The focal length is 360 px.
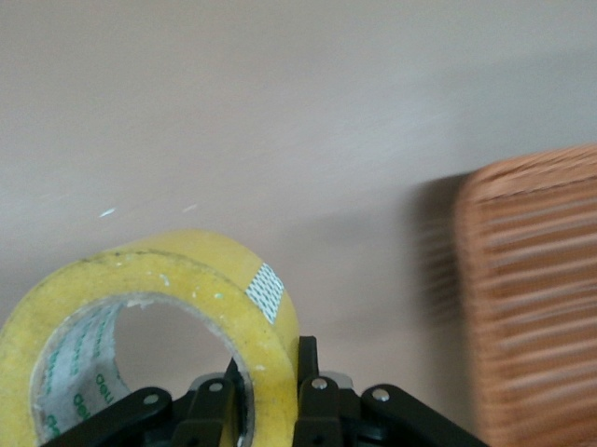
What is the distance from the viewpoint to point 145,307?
11.86 inches

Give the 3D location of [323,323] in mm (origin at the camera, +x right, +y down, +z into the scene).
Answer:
(20, 89, 326)

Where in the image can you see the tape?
[178,307]

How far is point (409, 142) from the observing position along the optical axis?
32.7 centimetres

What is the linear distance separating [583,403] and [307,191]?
0.359 metres

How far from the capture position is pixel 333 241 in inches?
12.71

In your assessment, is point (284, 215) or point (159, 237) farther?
point (284, 215)

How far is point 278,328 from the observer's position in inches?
4.80

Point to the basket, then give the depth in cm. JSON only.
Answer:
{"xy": [535, 290], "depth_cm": 34.9}

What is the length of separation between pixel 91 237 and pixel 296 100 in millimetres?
206

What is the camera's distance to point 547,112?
1.128ft

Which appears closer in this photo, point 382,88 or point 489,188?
point 489,188

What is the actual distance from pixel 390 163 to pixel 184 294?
25.4 cm

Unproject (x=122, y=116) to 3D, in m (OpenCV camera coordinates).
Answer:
(-0.145, -0.088, 0.292)

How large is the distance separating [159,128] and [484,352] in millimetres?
322

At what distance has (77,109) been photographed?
28.7cm

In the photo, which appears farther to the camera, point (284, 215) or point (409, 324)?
point (409, 324)

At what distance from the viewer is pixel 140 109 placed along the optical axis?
0.294m

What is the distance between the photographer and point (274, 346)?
0.118 meters
